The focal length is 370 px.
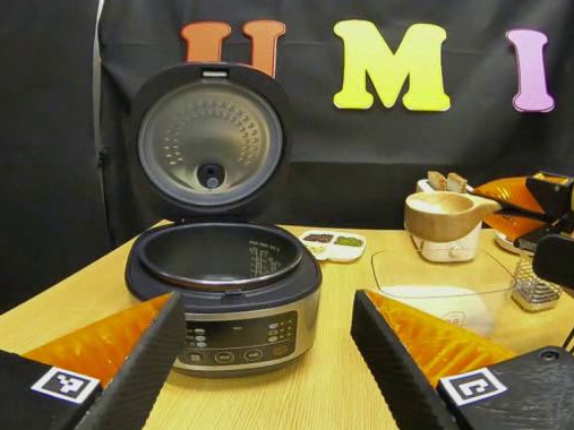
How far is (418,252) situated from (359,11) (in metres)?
0.746

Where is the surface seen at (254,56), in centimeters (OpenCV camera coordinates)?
(-9.2, -49.3, 90.2)

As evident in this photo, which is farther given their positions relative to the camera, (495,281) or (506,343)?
(495,281)

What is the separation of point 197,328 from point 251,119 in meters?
0.311

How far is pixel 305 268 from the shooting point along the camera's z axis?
408mm

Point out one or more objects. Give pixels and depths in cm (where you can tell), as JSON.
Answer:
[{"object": "wooden spoon", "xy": [445, 216]}, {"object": "rice cooker", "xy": [222, 285], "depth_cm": 35.1}, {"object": "small divided dish", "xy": [334, 247], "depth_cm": 76.4}]

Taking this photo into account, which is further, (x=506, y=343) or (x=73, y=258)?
(x=73, y=258)

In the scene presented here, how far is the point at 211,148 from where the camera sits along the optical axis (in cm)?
48.7

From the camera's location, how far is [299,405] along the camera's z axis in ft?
1.108

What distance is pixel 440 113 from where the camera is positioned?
91.0cm

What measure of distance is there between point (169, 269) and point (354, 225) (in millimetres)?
677

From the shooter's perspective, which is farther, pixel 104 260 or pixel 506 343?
pixel 104 260

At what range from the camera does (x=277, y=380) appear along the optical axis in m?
0.380

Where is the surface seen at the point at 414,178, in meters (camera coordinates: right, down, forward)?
(0.359, -0.106, 0.966)

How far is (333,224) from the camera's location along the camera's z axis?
1.021 metres

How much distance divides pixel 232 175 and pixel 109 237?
0.796m

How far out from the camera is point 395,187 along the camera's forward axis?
3.206 ft

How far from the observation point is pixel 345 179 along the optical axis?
0.979 meters
